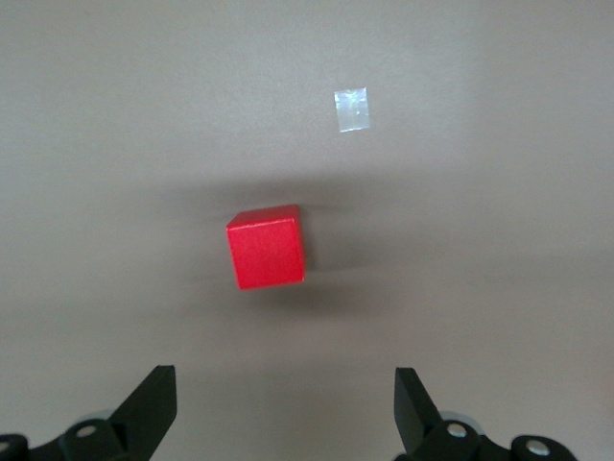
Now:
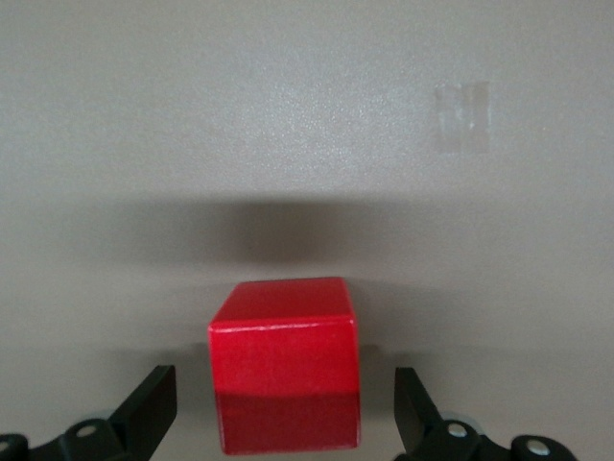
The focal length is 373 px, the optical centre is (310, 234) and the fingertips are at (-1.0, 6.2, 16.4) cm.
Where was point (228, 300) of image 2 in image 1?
[235, 217]
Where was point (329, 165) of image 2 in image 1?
[281, 142]
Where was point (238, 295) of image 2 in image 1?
[240, 215]
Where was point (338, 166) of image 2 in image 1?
[286, 142]
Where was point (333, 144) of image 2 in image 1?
[282, 130]
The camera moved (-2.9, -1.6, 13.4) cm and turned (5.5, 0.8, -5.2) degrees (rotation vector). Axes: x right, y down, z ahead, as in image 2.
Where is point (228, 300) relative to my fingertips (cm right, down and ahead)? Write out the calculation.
Same point in image 1: (235, 217)
Lens distortion: small
Without the rotation = (235, 217) rotated by (-5.5, -0.8, 5.2) degrees = (230, 246)
Parallax in y = 246 - 300 = -54 px
Pixels from centre = 246 - 234 = 12 px
Depth = (focal length × move down - pixels from centre × move ahead) / parallax = (373 × (-1.6) - 12 × 13.4) / (-54) = (-596.8 - 160.8) / (-54) = -757.6 / (-54) = 14.0 cm
Right of the camera = (x - centre x) × depth / focal length = (228 - 310) × 14.0 / 373 = -3.1 cm
Down from the camera = (y - centre y) × depth / focal length = (300 - 234) × 14.0 / 373 = 2.5 cm
From the fingertips = (right, down, depth) - fingertips = (-3.1, 2.5, 14.0) - (-1.0, 6.2, 16.4) = (-2.1, -3.7, -2.4) cm
Between the fingers? no
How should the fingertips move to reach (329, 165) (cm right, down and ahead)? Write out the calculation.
Same point in image 1: (281, 142)
Lens distortion: small
Without the rotation = (281, 142) rotated by (-5.5, -0.8, 5.2) degrees = (283, 177)
Parallax in x = 283 - 329 = -46 px
Pixels from centre = 283 - 310 = -27 px
Depth = (focal length × move right - pixels from centre × move ahead) / parallax = (373 × (-2.9) - (-27) × 13.4) / (-46) = (-1081.7 - (-361.8)) / (-46) = -719.9 / (-46) = 15.7 cm
Right of the camera = (x - centre x) × depth / focal length = (329 - 310) × 15.7 / 373 = 0.8 cm
Down from the camera = (y - centre y) × depth / focal length = (165 - 234) × 15.7 / 373 = -2.9 cm
From the fingertips = (right, down, depth) - fingertips = (0.8, -2.9, 15.7) - (-1.0, 6.2, 16.4) = (1.8, -9.1, -0.7) cm
Between the fingers? no
